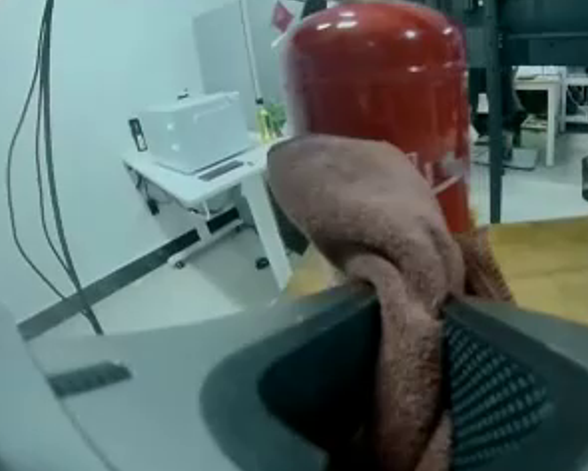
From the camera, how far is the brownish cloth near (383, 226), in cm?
10.4cm
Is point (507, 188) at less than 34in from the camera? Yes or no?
no
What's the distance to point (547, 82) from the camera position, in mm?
1442mm
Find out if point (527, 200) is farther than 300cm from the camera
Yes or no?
no
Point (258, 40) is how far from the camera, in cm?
148.4cm
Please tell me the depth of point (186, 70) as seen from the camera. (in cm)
186.6cm
